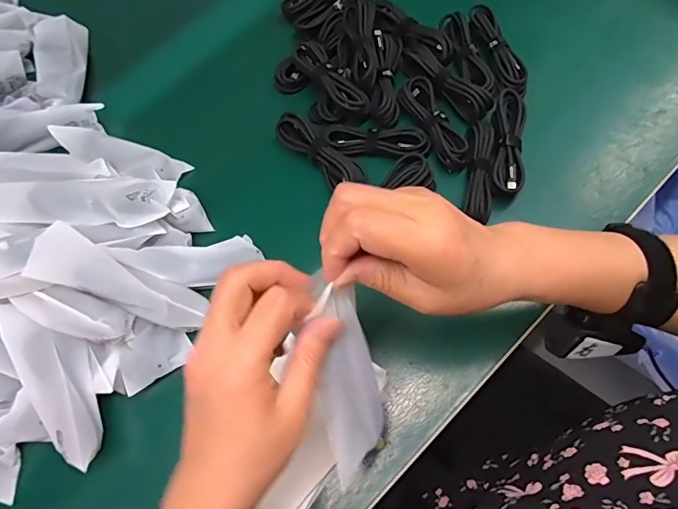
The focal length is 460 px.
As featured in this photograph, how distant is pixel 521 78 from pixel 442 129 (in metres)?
0.098

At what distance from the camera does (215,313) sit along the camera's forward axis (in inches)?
9.53

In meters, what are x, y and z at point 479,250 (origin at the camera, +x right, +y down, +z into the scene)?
(0.078, -0.002, 0.250)

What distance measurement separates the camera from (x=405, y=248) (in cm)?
22.8

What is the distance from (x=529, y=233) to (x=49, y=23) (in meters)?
0.584

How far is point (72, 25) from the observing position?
21.72 inches

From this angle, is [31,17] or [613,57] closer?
[613,57]

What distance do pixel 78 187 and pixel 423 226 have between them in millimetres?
338

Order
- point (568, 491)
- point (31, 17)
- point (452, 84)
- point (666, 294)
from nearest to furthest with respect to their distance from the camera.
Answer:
point (568, 491) → point (666, 294) → point (452, 84) → point (31, 17)

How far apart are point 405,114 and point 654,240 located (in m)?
0.265

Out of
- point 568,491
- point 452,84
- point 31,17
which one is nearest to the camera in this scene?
point 568,491

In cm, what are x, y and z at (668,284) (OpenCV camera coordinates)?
(20.9, 1.9, 28.2)

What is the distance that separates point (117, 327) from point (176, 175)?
0.171 m

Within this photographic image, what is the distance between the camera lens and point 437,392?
378 mm

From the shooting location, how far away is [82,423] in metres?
0.377

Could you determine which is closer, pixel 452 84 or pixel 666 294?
pixel 666 294

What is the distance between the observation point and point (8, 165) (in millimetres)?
470

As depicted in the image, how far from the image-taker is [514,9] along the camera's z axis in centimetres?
55.6

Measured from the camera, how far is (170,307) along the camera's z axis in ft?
1.301

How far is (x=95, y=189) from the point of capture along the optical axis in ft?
1.375

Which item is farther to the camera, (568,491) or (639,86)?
(639,86)

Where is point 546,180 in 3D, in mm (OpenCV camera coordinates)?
(266, -95, 575)

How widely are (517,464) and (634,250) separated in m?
0.160
